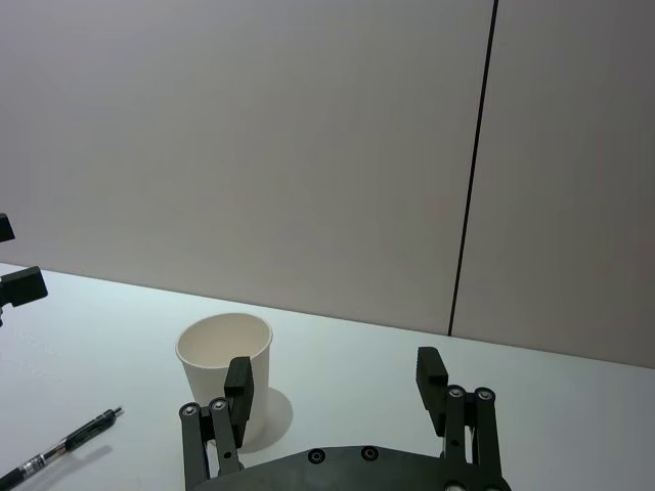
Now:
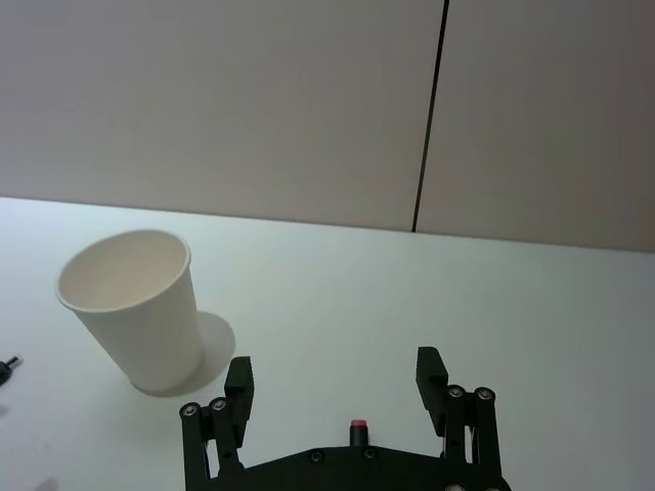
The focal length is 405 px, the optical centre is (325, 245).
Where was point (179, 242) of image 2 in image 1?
[265, 325]
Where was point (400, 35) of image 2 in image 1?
[439, 183]
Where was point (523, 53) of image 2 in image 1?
[534, 200]
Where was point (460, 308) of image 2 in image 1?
hidden
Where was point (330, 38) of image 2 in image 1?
[385, 182]
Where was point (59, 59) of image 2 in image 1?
[185, 185]
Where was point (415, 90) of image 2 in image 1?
[450, 222]
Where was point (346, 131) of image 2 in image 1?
[394, 249]
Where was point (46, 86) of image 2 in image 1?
[170, 202]
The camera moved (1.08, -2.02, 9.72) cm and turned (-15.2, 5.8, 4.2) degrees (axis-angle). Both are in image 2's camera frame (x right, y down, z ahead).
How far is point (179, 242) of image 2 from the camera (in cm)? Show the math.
Same point in image 1: (265, 325)
Lens distortion: small
With the camera's turn undone = (265, 325) rotated by (15.2, -5.8, -4.2) degrees = (226, 223)
Shift in x = 226 - 179 = 47 px
Pixels from centre = 226 - 325 = -99 px
Depth = (focal length · move right - pixels from centre · move ahead) / shift = (405 · 1.08 - (-99) · 9.72) / 47 = (437.4 - (-962.28)) / 47 = 1399.68 / 47 = 29.8 cm
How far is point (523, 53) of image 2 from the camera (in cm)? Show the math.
Same point in image 1: (534, 200)
Lens distortion: small
With the camera's turn undone = (534, 200) rotated by (15.2, -5.8, -4.2) degrees = (489, 75)
Shift in x = 489 - 523 = -34 px
Pixels from centre = 489 - 325 = 164 px
Depth = (focal length · move right - pixels from centre · move ahead) / shift = (405 · 1.08 - 164 · 9.72) / (-34) = (437.4 - 1594.08) / (-34) = -1156.68 / (-34) = 34.0 cm
